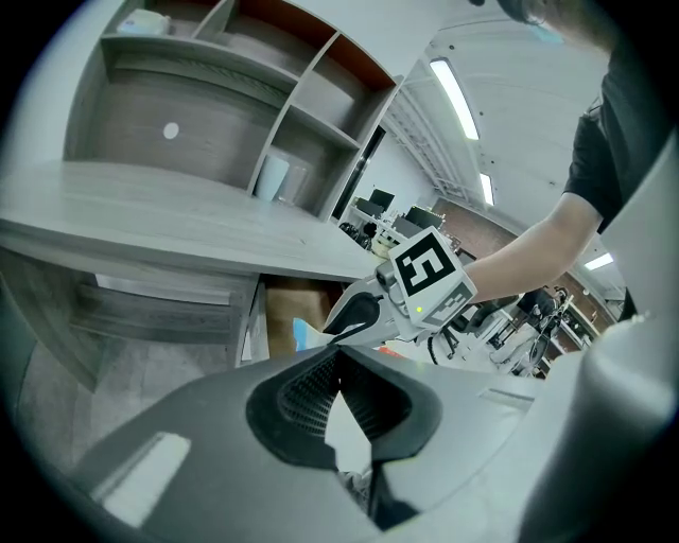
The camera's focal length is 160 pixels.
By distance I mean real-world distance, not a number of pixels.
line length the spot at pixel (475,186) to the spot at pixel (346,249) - 4.82 m.
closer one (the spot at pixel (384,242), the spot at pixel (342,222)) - The spot at pixel (384,242).
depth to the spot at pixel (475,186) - 3.06 m.
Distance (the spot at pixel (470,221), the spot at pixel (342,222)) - 3.87 m.
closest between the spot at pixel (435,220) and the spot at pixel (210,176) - The spot at pixel (210,176).
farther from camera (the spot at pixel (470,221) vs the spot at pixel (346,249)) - The spot at pixel (470,221).
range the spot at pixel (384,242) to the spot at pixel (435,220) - 1.03 m.
